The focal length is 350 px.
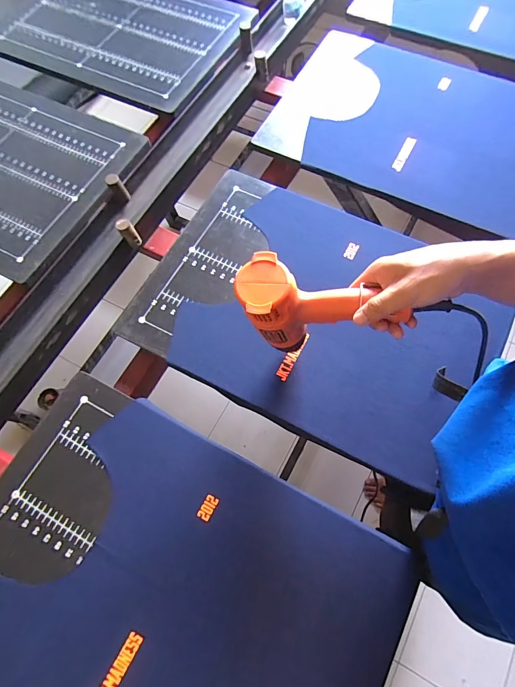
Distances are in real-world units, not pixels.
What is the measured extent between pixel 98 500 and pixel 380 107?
93.4cm

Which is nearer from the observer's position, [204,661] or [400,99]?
[204,661]

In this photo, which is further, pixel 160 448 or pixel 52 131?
pixel 52 131

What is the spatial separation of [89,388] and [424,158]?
0.78 meters

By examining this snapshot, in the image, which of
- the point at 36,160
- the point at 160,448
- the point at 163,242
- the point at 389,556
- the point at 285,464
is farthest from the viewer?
the point at 285,464

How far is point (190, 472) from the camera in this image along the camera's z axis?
1.709 ft

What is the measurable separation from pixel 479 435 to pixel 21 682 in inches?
24.54

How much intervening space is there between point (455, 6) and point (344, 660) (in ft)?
4.62

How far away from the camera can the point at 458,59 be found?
2.719 feet

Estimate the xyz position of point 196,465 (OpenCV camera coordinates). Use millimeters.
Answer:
(-87, 180, 523)

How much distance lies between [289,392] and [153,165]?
0.54 m

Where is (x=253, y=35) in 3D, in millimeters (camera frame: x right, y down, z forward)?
(-3, -720, 866)

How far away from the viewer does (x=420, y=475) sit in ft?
1.58

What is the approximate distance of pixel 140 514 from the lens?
0.51 meters

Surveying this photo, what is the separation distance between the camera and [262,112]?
0.98 metres

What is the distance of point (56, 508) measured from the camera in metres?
0.54

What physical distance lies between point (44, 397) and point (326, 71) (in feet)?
4.96

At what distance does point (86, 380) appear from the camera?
0.61m

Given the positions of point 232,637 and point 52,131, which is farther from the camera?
point 52,131

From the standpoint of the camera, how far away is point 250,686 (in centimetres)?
45.1

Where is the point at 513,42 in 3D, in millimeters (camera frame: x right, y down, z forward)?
(655, -762, 870)

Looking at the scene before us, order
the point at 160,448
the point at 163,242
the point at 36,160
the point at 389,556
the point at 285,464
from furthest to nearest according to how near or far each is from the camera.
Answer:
the point at 285,464 > the point at 36,160 > the point at 163,242 > the point at 160,448 > the point at 389,556

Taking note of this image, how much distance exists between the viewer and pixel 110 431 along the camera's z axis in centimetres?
57.3
